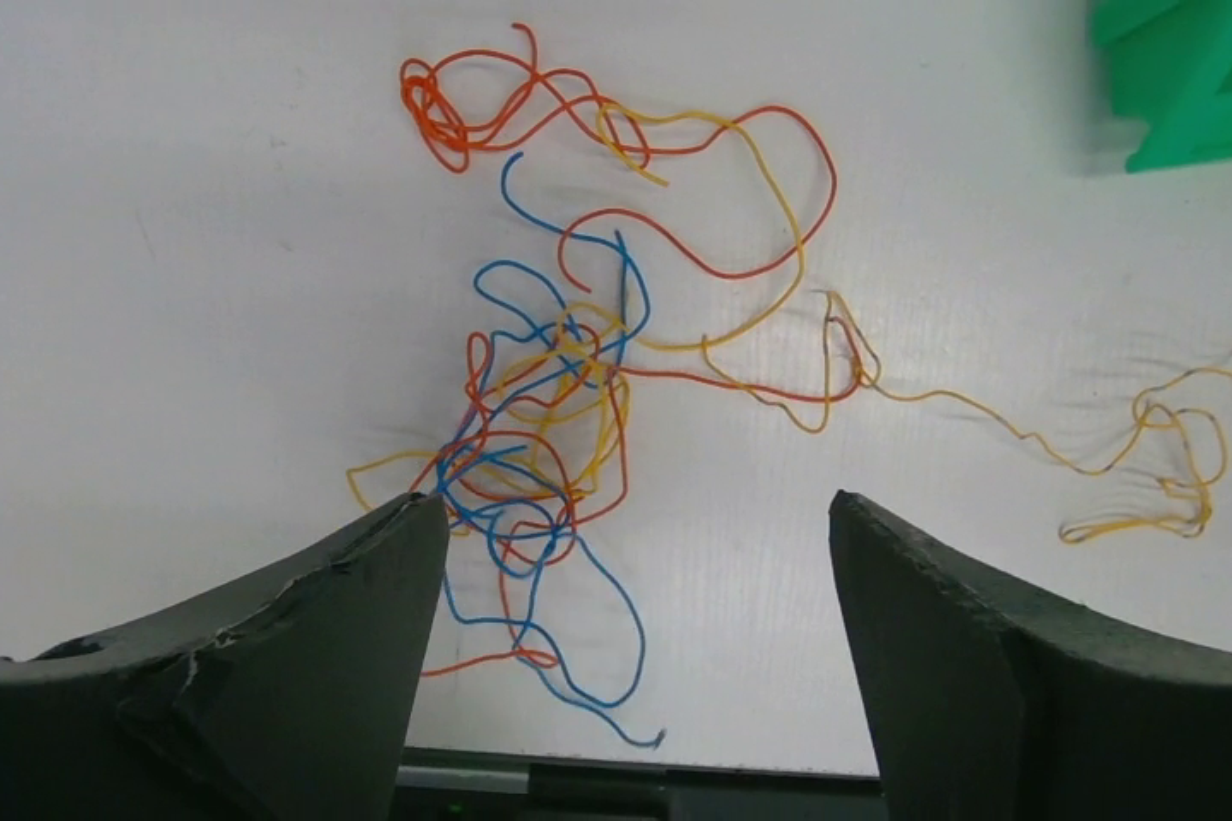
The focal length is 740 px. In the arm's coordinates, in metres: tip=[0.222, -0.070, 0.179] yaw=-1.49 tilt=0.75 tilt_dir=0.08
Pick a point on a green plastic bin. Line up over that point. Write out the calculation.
Green plastic bin: at (1190, 72)
Going straight down, the gripper lands at: (630, 407)
Error right in the image ≈ 0.181 m
Error up in the image ≈ 0.119 m
Image right, in the arm's axes = (cos(yaw), sin(yaw)) = (cos(-1.49), sin(-1.49)) = (0.081, -0.997)
Image up, in the arm's axes = (-sin(yaw), cos(yaw)) = (0.997, 0.081)
Move = error right × image right + error up × image up = 0.181 × (0.081, -0.997) + 0.119 × (0.997, 0.081) = (0.133, -0.171) m
Goal = tip + move = (0.222, -0.070) + (0.133, -0.171) = (0.355, -0.241) m
Length of the move = √(0.133² + (-0.171)²) = 0.217 m
Lined up before the move (within 0.02 m)? 0.217 ≥ 0.02, so no
